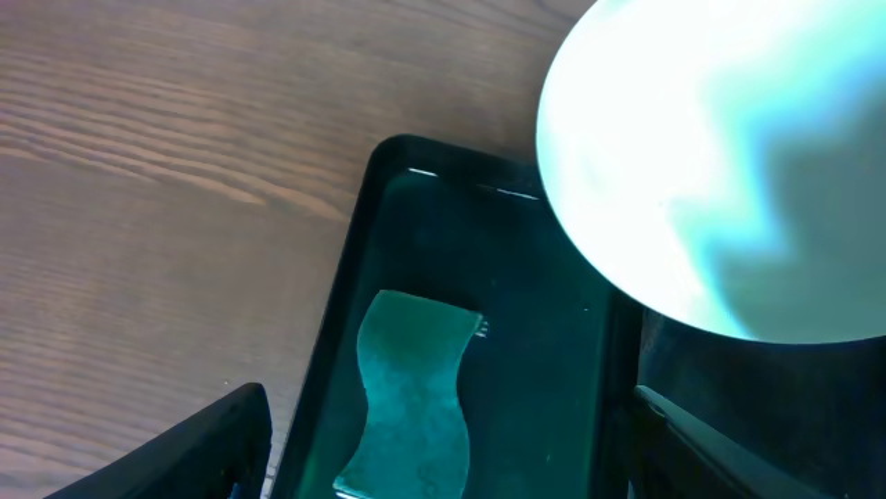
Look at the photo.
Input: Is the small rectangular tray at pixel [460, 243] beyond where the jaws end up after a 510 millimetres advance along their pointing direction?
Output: No.
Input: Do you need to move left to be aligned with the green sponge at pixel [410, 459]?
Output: Yes.
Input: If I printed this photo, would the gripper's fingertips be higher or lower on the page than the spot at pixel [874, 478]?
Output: Higher.
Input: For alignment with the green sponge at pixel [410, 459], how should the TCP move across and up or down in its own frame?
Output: 20 millimetres left, then 140 millimetres down.
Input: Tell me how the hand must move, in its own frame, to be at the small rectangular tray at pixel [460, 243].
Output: 10 millimetres right, then 63 millimetres down, then 216 millimetres forward.
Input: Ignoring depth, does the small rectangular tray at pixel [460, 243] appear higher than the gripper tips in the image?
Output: Yes.
